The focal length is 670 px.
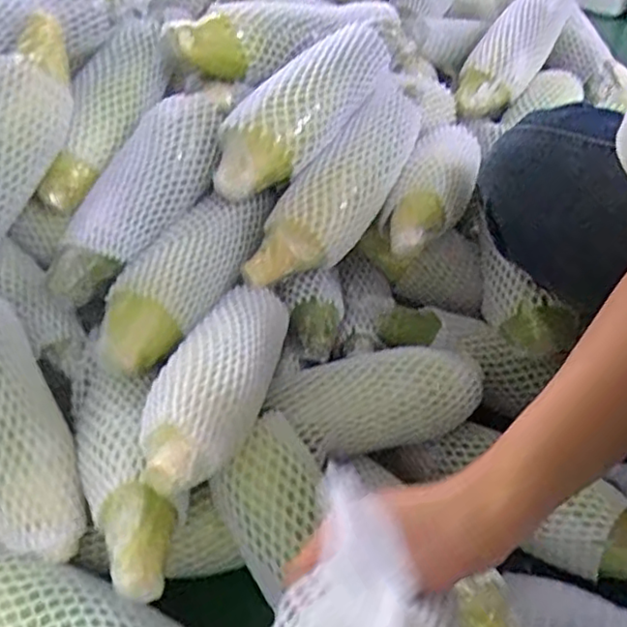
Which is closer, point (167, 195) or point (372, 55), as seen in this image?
point (167, 195)

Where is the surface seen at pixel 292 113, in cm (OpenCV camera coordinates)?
(-1.7, -16.5, 55.1)

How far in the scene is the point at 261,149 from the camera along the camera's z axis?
1.785 ft

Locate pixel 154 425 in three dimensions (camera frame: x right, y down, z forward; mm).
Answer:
(-94, 66, 393)

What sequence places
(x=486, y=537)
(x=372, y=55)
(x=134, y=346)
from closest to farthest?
(x=486, y=537)
(x=134, y=346)
(x=372, y=55)

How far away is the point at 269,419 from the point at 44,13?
370mm

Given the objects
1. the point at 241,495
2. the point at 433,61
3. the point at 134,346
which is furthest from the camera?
the point at 433,61

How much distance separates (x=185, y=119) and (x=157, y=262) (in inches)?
5.43

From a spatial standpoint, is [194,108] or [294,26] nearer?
[194,108]

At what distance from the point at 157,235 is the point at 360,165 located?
0.584 ft

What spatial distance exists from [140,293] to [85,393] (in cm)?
8.2

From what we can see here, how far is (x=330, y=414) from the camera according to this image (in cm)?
50.4

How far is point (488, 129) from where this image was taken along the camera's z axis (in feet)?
2.500

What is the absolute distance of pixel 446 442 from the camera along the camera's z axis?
1.793 feet

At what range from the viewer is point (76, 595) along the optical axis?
420 mm

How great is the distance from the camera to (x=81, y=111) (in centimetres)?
55.8

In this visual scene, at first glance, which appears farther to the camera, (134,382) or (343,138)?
(343,138)

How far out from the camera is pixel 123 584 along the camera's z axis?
1.253ft

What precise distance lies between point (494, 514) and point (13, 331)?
13.71 inches

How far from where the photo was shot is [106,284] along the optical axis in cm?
52.4

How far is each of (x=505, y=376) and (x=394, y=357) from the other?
111 mm

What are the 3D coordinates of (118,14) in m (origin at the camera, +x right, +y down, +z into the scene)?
(-0.170, -0.262, 0.582)

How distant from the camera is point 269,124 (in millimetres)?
543
